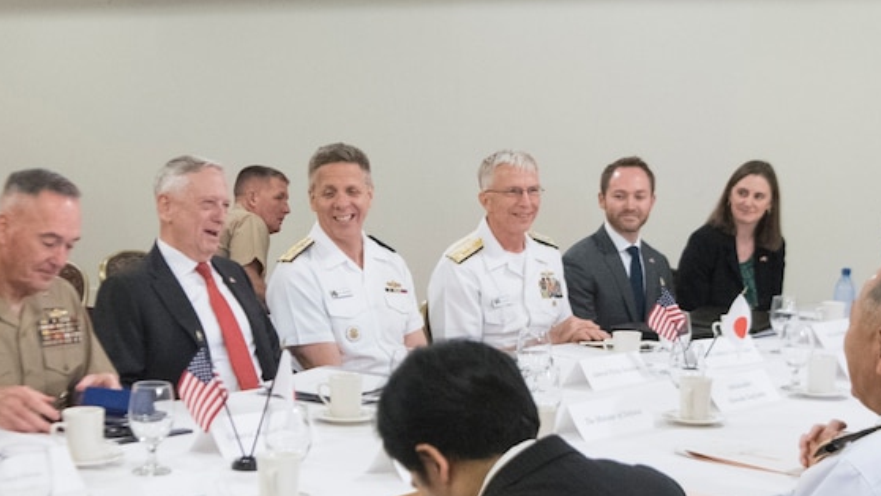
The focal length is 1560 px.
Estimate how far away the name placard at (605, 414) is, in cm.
374.2
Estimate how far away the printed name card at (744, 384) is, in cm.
416.4
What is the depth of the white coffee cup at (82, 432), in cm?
319.7
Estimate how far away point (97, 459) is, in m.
3.21
